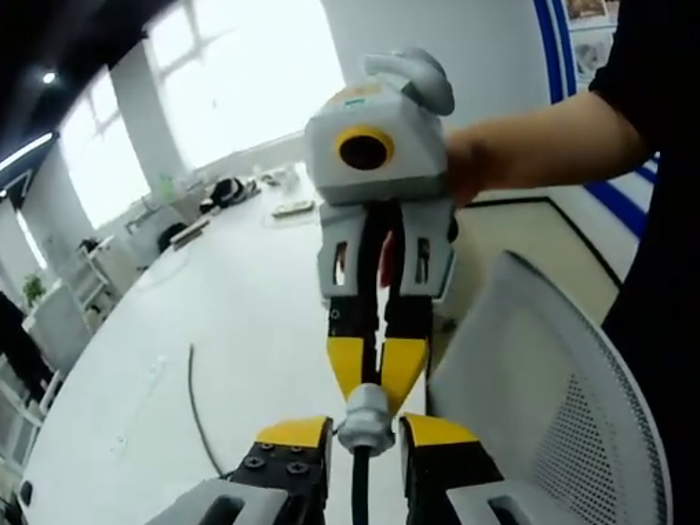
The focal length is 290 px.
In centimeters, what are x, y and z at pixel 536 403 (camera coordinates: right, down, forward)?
(14.8, 11.0, 17.7)

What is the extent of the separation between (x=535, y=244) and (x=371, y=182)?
2.075m

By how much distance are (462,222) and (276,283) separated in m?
1.912

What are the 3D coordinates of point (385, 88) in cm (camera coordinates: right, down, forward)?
(1.6, -8.4, 12.2)

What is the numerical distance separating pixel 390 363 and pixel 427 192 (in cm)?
9.2

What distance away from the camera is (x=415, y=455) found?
70 mm

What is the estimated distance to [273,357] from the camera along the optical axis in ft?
1.618

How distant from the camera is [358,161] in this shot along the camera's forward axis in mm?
137

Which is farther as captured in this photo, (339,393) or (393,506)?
(339,393)

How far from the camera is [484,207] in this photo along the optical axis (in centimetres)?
235.3

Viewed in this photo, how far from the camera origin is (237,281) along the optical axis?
2.485 feet

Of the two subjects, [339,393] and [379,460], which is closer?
[379,460]

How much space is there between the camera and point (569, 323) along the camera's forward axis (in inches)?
6.16

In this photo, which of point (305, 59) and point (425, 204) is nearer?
point (425, 204)

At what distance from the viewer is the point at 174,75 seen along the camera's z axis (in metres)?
1.824

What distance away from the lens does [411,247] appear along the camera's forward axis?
5.99 inches

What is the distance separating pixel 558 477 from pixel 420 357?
0.162 m
